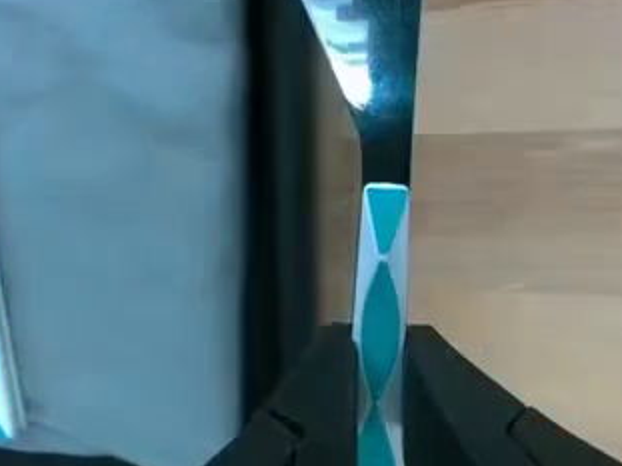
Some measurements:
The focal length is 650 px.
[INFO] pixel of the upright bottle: upright bottle not found
